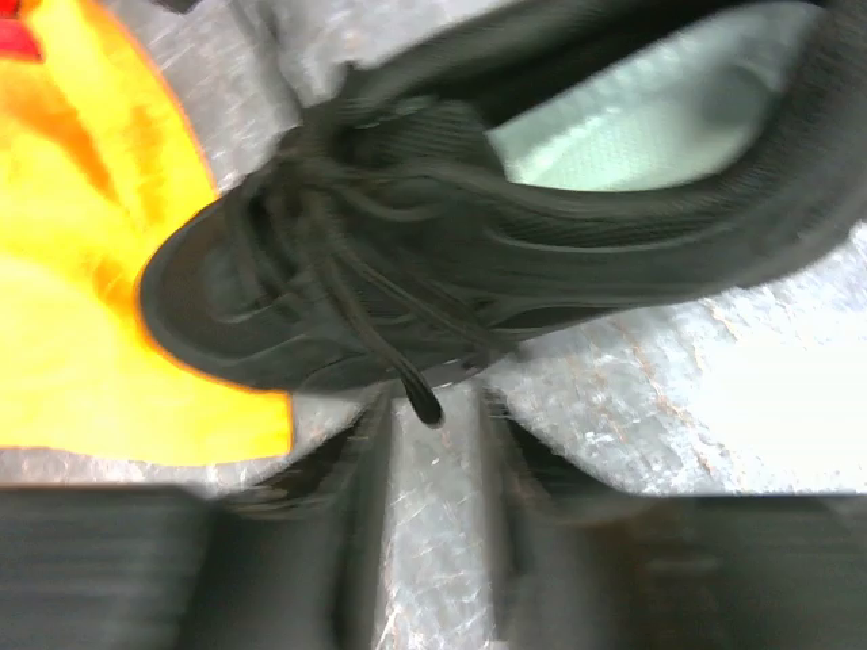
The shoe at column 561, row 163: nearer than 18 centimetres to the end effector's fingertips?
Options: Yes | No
Yes
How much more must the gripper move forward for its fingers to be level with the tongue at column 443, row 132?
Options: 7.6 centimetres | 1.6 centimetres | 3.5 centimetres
3.5 centimetres
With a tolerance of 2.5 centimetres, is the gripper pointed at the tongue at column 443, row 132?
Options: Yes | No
No
